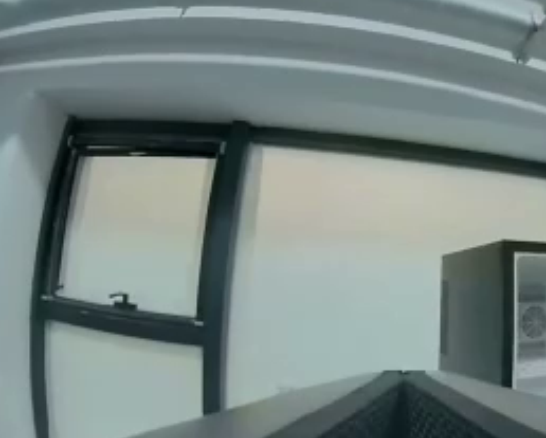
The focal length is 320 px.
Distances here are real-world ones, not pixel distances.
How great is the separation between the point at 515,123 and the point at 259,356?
1.43m

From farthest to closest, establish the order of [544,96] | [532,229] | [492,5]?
[532,229], [544,96], [492,5]

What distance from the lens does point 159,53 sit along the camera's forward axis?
1276 millimetres

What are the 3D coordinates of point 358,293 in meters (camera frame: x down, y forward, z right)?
(0.308, 1.264, 0.337)

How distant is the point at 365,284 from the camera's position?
49.90 inches

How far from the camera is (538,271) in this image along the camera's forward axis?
60.5 cm

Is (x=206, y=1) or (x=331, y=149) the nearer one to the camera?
(x=206, y=1)

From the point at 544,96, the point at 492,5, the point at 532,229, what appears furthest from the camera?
the point at 532,229

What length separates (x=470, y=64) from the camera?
3.342 ft

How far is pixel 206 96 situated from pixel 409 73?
80.9 centimetres

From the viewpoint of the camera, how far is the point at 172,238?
143.6 cm

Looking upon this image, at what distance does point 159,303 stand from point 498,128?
1.59 metres

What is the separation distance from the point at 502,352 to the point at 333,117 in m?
1.07

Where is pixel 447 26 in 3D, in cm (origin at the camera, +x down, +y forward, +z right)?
(-65.8, 85.3, 53.0)

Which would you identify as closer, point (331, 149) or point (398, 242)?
point (398, 242)

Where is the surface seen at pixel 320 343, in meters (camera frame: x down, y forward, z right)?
(0.505, 1.251, 0.171)

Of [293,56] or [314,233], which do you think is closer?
[293,56]

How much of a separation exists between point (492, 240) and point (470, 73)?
2.492ft

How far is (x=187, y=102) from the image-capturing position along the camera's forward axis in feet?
4.44

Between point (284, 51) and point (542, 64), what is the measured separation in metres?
1.04

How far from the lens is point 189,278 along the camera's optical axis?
4.567 ft

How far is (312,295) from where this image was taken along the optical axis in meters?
1.30

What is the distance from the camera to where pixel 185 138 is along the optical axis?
147.6 cm
